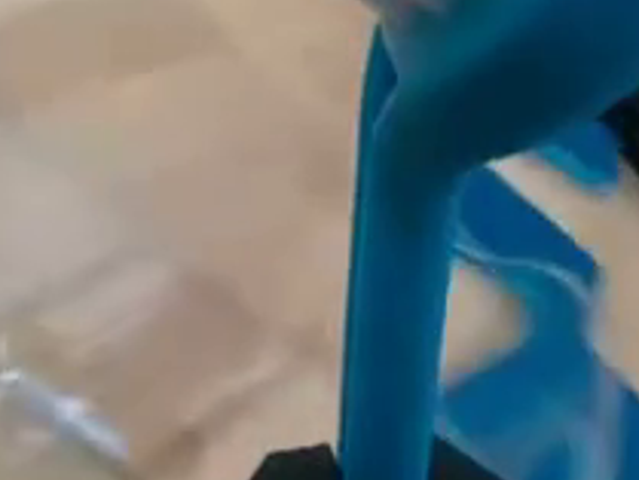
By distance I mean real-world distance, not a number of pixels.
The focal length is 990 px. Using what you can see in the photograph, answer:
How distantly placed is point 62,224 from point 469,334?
20.7cm

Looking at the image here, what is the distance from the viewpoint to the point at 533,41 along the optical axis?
6.3 cm

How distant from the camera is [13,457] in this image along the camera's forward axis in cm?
30.8

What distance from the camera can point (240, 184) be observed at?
0.441 m

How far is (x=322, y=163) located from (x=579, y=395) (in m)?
0.170

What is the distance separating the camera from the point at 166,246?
396mm

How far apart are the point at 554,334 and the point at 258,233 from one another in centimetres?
17.5

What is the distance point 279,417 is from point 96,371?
7.7cm

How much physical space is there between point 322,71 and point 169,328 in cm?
20.4

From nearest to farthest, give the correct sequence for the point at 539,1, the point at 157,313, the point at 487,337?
the point at 539,1
the point at 157,313
the point at 487,337

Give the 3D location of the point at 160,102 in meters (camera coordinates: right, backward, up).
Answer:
(-0.071, -0.439, 0.060)

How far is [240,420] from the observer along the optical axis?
370 millimetres

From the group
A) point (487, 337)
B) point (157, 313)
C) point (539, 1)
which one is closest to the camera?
point (539, 1)

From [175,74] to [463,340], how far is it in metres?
0.183

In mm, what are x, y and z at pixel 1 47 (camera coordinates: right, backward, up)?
(-130, -399, 78)

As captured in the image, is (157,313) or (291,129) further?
(291,129)

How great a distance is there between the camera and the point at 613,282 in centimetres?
59.0

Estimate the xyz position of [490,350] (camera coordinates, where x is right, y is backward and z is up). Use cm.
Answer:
(8.1, -48.2, -5.4)

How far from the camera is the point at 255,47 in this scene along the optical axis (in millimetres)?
505

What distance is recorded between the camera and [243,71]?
1.597 ft

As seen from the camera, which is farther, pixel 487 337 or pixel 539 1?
pixel 487 337

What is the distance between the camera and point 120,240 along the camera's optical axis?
0.383 meters
